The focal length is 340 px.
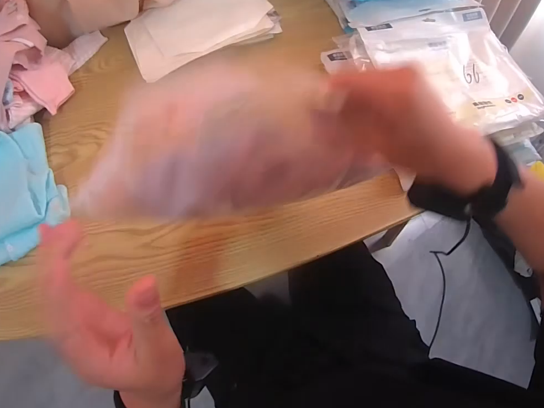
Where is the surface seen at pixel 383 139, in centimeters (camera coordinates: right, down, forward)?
(7.6, -4.2, 21.8)

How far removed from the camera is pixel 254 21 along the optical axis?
0.55 m

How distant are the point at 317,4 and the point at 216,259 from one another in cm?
56.0

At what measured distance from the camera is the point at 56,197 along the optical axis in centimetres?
44.7

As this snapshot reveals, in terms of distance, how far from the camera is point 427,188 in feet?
0.94

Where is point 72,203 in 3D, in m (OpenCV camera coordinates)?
(-0.313, 0.012, 0.466)

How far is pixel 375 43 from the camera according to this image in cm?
50.9

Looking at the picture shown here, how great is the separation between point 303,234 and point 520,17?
3.525ft

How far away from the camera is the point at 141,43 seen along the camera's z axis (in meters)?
0.56

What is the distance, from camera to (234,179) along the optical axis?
0.24 metres

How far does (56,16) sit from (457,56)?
82.6 cm

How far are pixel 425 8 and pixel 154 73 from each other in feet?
1.73

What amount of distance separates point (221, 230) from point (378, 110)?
30.8 cm

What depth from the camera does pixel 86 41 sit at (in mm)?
598

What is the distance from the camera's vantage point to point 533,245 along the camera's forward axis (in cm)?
23.7

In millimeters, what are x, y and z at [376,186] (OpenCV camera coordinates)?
(154, -23, 486)

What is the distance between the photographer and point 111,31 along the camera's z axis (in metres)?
0.61
